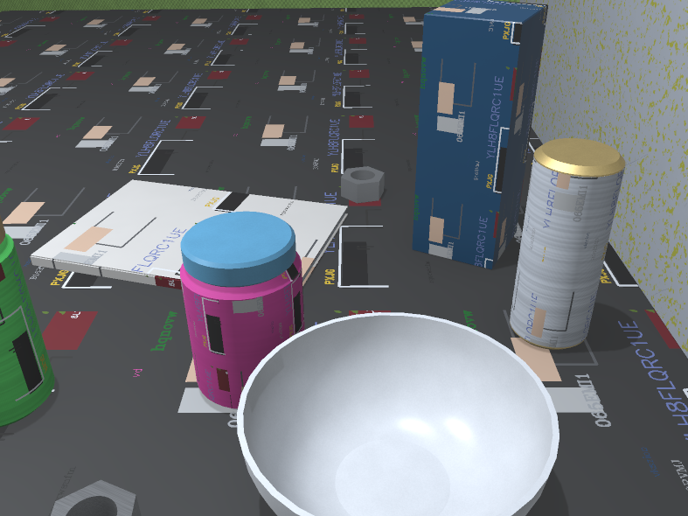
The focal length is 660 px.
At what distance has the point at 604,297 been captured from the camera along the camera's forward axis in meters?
0.50

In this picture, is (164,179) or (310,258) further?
(164,179)

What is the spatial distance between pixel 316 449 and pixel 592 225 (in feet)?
0.68

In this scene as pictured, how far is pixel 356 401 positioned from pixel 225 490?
0.09 metres

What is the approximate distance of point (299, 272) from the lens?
379mm

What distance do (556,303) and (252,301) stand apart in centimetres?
19.9

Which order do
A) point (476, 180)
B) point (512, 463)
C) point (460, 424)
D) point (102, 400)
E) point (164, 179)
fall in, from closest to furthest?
point (512, 463) → point (460, 424) → point (102, 400) → point (476, 180) → point (164, 179)

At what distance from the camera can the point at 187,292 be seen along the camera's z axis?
36.9 centimetres

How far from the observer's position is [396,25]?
1323 mm

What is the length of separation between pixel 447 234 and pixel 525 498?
0.29 meters

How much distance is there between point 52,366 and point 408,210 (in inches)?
13.34

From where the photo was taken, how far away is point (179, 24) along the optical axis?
1.36 meters

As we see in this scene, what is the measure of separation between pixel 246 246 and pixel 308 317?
13.3 cm

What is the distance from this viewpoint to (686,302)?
753 mm

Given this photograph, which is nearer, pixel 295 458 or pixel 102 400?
pixel 295 458

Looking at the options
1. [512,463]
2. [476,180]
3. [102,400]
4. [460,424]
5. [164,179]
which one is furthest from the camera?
[164,179]

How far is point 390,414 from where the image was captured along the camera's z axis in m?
0.39

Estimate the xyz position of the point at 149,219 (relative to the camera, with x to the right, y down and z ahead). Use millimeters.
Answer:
(-176, -34, 599)

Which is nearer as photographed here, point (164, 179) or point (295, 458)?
point (295, 458)

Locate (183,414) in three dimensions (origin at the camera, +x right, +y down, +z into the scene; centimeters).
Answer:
(-9.7, 9.4, 40.2)

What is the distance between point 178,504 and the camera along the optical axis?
34.6 cm

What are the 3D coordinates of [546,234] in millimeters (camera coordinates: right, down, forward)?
(125, -14, 409)

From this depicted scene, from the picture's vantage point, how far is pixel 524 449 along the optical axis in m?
0.34
